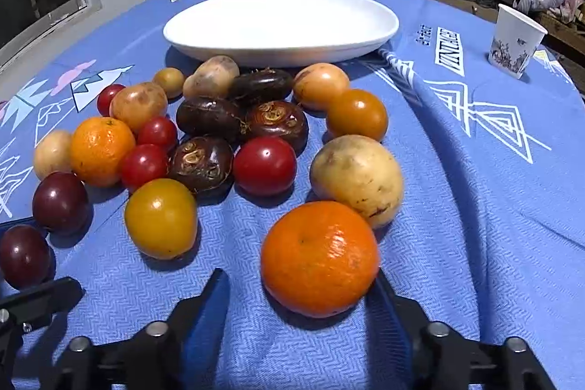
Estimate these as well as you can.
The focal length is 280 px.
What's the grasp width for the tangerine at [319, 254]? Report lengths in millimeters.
44 mm, roughly.
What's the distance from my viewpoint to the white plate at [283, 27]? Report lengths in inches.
Roughly 11.2 in.
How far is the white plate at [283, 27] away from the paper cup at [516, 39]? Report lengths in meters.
roughly 0.282 m
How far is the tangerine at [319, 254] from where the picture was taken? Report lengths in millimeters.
Close to 95 mm.
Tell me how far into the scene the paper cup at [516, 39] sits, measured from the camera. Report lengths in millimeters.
It's roughly 217 mm from the lens.
